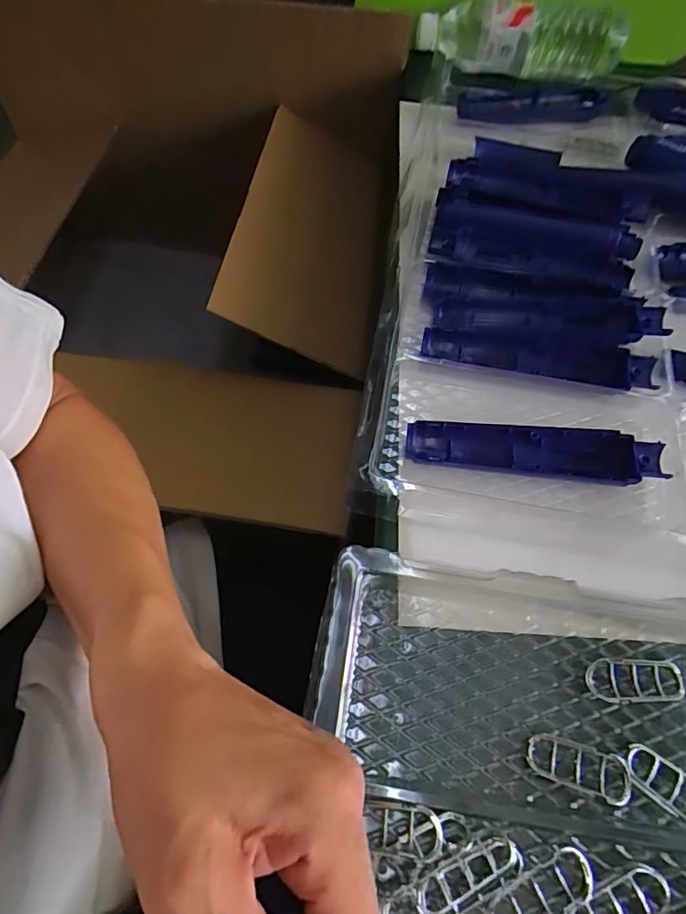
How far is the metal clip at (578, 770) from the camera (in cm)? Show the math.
Endpoints: (526, 746), (632, 788)
Physical size ≈ 5.9 cm
Size in pixels = √((632 - 526)² + (788 - 746)²) = 114 px
Focal length ≈ 530 px
Depth = focal length · physical size / size in pixels = 530 · 5.9 / 114 = 27.4 cm
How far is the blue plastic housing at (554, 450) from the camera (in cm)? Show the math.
Endpoints: (405, 437), (661, 462)
Physical size ≈ 17.3 cm
Size in pixels = √((661 - 405)² + (462 - 437)²) = 257 px
Depth = focal length · physical size / size in pixels = 530 · 17.3 / 257 = 35.7 cm
